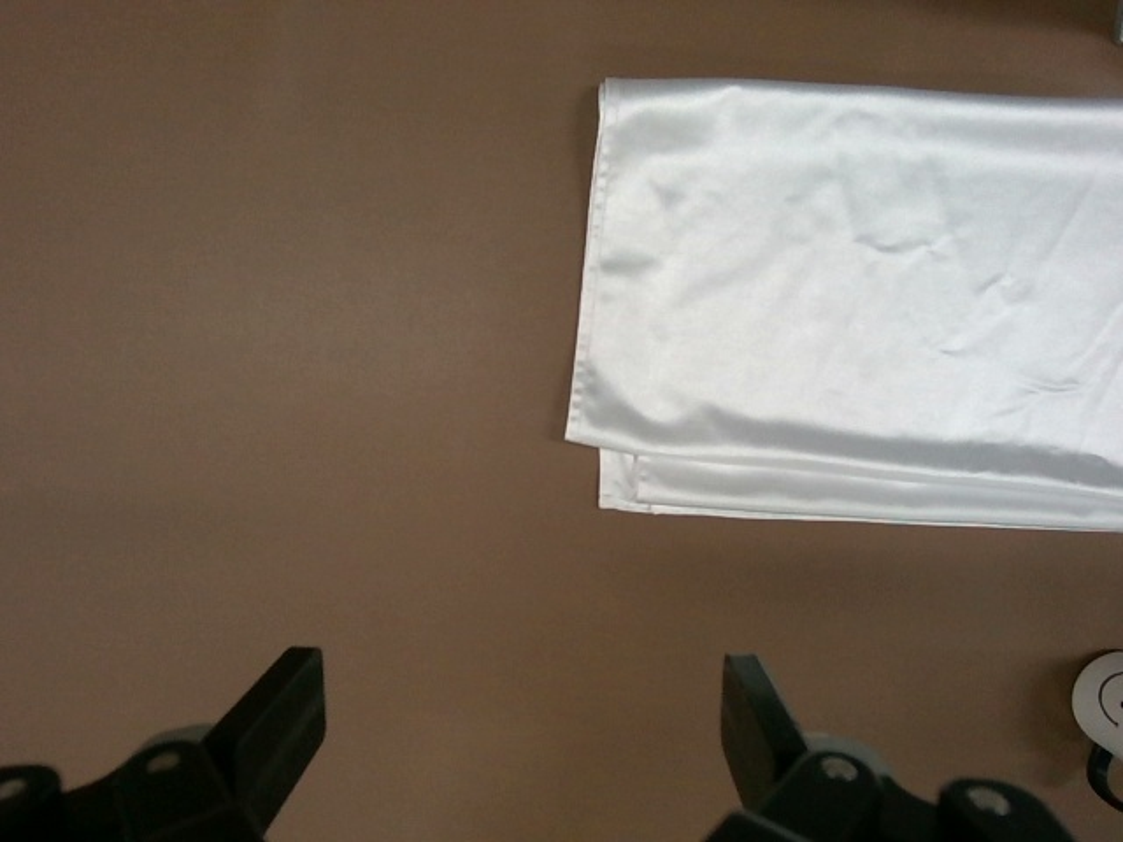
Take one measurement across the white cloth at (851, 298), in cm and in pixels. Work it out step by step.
Actual size ≈ 35.8 cm
Edges: (843, 518), (859, 88)
Apparent size = sqrt((859 - 843)^2 + (518 - 88)^2) = 430 px
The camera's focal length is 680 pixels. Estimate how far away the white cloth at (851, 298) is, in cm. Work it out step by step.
Depth = focal length * actual size / apparent size = 680 * 35.8 / 430 = 56.6 cm
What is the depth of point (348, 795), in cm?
60.8
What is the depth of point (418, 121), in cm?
57.4
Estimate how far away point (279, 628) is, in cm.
59.9
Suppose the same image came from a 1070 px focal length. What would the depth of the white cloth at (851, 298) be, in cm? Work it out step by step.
Depth = focal length * actual size / apparent size = 1070 * 35.8 / 430 = 89.1 cm
